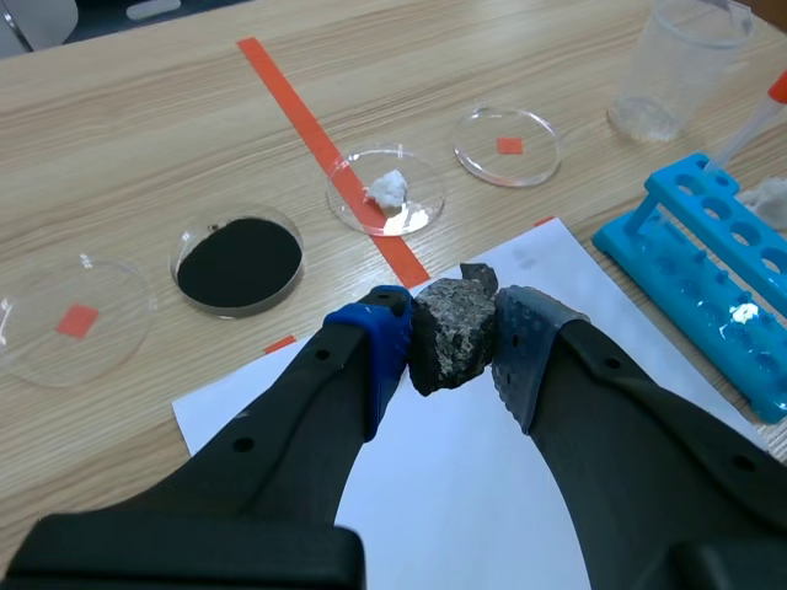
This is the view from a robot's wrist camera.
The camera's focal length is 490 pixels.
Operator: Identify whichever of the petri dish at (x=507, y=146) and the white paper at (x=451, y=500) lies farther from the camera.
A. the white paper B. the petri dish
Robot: B. the petri dish
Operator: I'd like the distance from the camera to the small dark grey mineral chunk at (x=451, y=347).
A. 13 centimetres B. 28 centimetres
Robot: A. 13 centimetres
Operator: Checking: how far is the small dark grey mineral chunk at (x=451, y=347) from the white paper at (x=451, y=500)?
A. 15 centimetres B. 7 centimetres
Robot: A. 15 centimetres
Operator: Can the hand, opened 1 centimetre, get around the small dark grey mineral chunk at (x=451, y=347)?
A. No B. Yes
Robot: A. No
